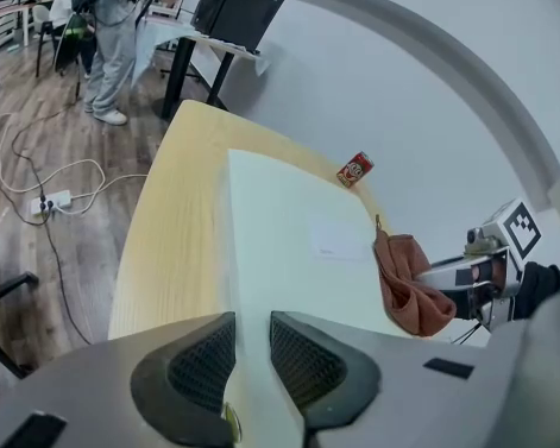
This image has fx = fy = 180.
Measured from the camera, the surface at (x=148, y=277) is 12 centimetres away.
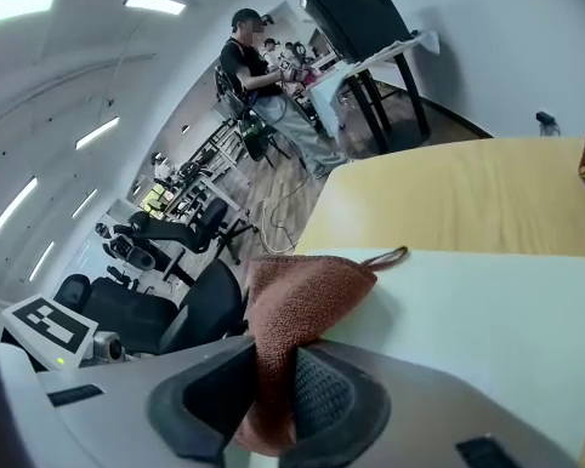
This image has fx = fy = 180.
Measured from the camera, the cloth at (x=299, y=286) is 10 centimetres away.
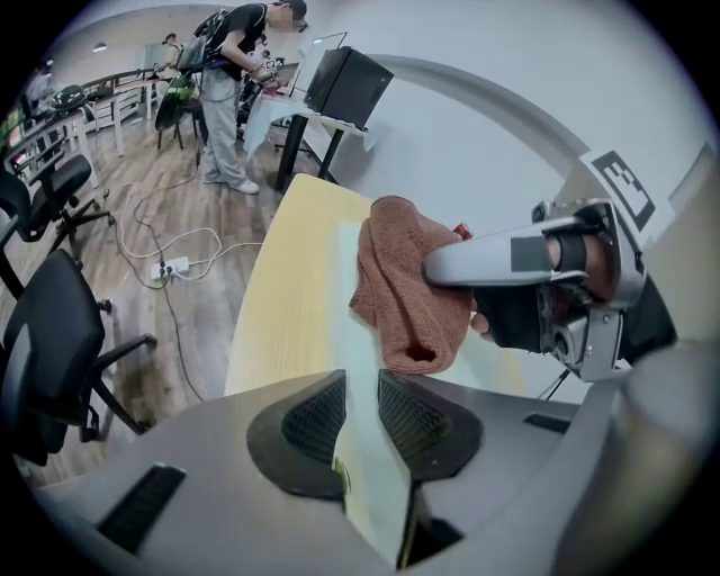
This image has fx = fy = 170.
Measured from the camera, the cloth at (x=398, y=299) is 11 centimetres away.
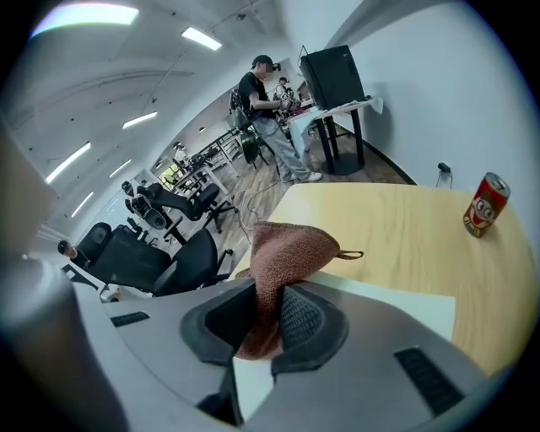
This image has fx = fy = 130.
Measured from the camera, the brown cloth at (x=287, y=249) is 10 centimetres away.
